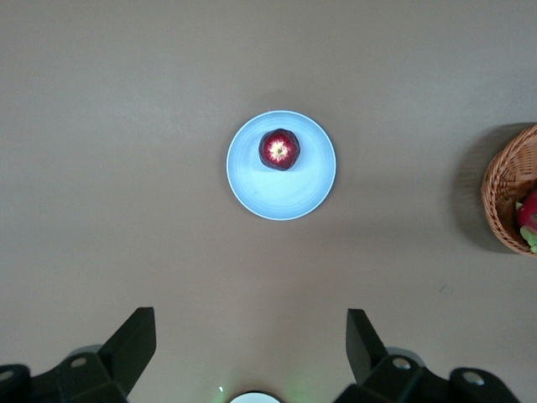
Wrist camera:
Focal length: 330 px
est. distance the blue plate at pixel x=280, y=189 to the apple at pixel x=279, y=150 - 0.109 m
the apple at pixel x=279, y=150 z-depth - 0.527 m
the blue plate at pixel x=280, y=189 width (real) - 0.201 m
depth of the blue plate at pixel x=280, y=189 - 0.620 m
